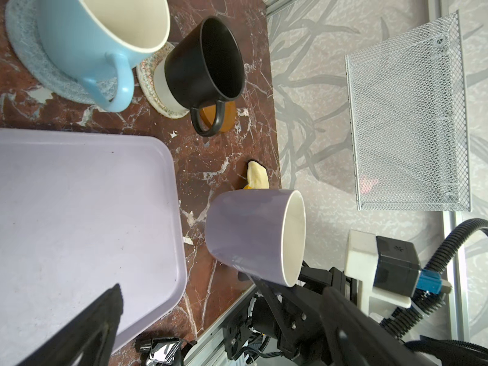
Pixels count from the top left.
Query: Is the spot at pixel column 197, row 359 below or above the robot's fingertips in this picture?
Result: below
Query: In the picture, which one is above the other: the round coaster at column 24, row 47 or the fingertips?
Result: the round coaster at column 24, row 47
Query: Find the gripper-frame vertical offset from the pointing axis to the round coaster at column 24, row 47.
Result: up by 10.6 centimeters
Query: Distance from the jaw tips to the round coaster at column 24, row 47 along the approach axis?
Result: about 15.6 centimeters
